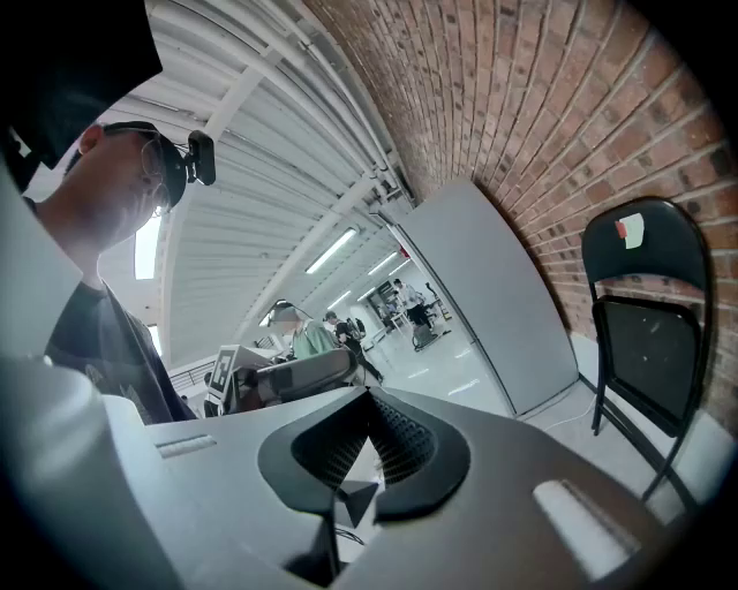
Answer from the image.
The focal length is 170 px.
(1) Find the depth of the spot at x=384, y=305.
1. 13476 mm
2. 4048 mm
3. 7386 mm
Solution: 2
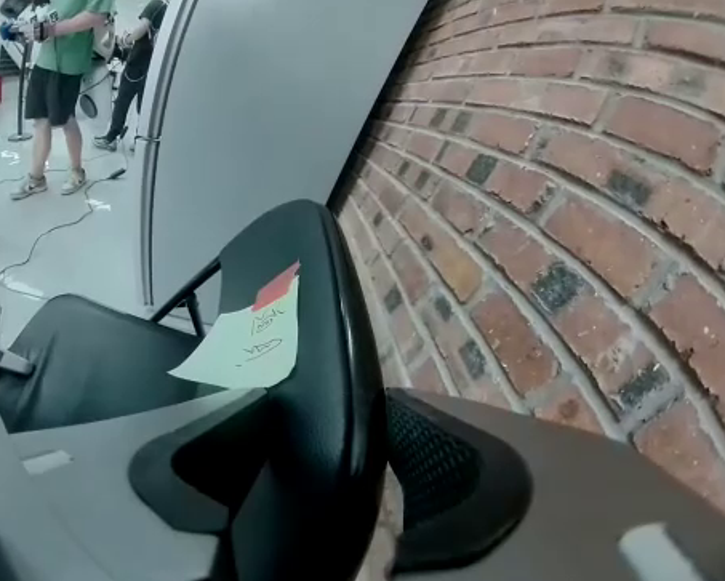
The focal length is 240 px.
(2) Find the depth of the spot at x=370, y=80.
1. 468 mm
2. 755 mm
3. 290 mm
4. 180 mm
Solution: 1
